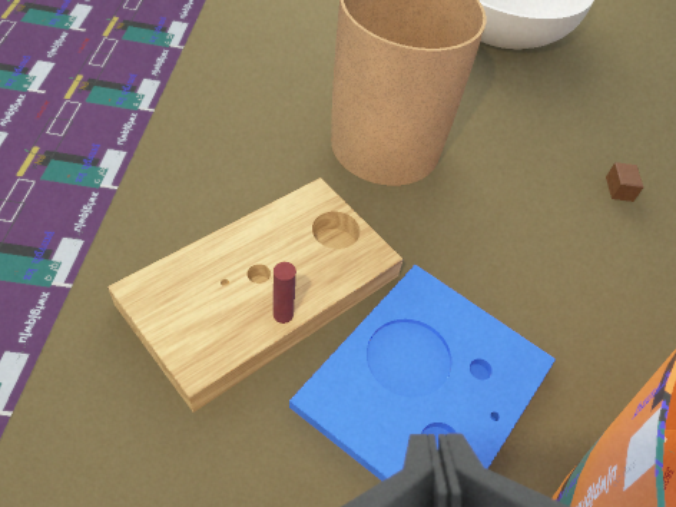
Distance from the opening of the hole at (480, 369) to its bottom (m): 0.008
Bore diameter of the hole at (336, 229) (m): 0.033
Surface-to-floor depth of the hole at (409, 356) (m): 0.004
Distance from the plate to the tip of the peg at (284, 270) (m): 0.047
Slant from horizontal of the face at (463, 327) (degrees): 0
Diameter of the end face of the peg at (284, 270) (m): 0.012
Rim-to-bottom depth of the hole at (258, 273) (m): 0.013
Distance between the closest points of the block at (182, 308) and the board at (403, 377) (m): 0.006
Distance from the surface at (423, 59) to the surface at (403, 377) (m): 0.198
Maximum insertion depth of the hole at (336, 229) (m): 0.019
